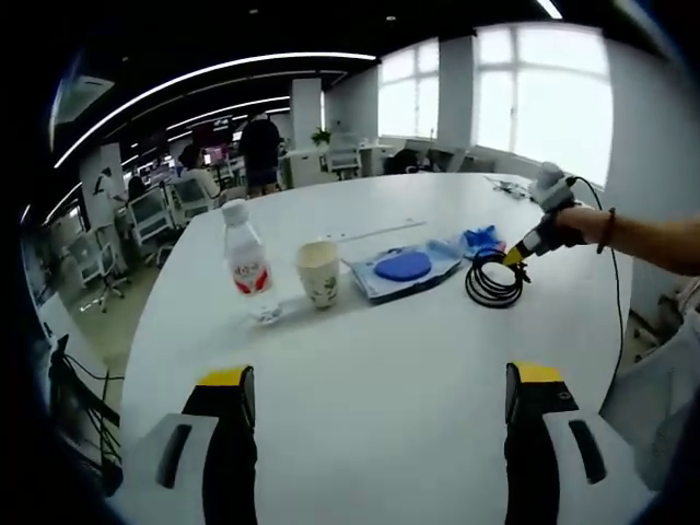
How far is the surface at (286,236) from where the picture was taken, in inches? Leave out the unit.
21.7
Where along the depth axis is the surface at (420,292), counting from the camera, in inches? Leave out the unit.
14.5
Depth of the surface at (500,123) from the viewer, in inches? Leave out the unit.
78.1
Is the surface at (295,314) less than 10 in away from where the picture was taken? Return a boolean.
False
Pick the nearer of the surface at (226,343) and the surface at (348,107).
surface at (226,343)
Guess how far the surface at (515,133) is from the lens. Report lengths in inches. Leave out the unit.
73.7
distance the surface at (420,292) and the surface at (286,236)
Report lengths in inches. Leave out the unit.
14.4
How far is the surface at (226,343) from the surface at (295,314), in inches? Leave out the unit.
4.6
